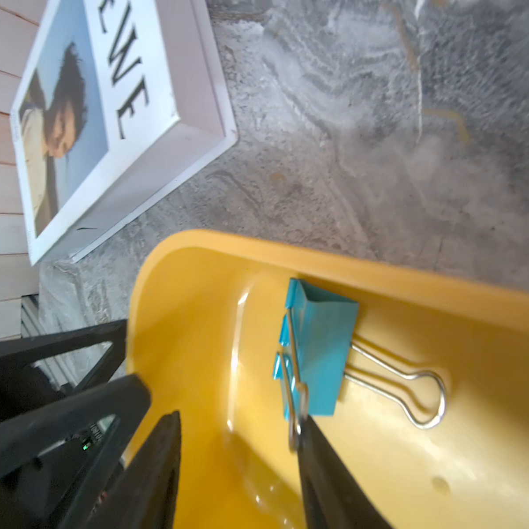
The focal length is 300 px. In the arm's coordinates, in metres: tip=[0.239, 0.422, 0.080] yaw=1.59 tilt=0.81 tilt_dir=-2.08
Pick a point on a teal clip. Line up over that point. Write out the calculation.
Teal clip: at (325, 347)
Going straight down, the gripper lands at: (300, 386)
Gap right in the image: about 0.008 m
Gap up in the image: about 0.017 m
Image right, in the arm's axes = (cos(yaw), sin(yaw)) = (cos(1.59), sin(1.59)) = (-0.019, 1.000)
Image up, in the arm's axes = (-sin(yaw), cos(yaw)) = (-1.000, -0.019)
Move = gap right * image right + gap up * image up = 0.008 * (-0.019, 1.000) + 0.017 * (-1.000, -0.019) = (-0.017, 0.008) m
Target = tip + move = (0.239, 0.422) + (-0.017, 0.008) = (0.222, 0.430) m
Length of the move = sqrt((-0.017)^2 + 0.008^2) = 0.019 m
Lined up before moving (within 0.02 m)? 0.019 < 0.02, so yes
